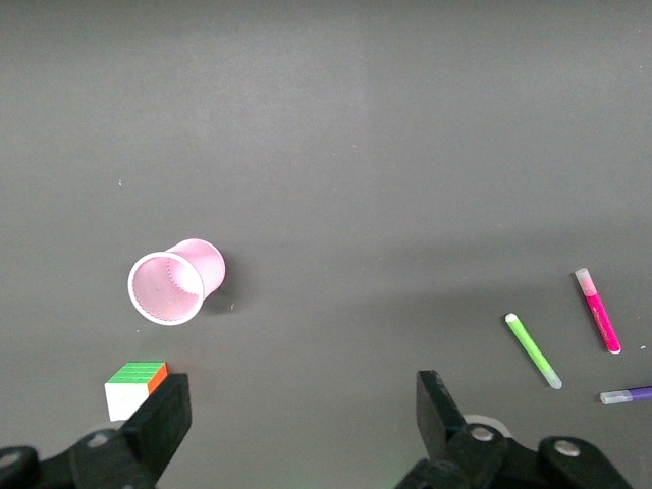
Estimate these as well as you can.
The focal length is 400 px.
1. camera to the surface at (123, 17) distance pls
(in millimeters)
About 482 millimeters.
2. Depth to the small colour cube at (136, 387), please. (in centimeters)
About 53.4 centimeters.
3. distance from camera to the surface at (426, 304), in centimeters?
About 54.5 centimeters.
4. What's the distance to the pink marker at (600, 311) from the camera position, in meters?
About 0.523 meters.
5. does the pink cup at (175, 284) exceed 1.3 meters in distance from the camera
No.
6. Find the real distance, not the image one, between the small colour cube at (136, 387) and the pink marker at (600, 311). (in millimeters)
About 635 millimeters.
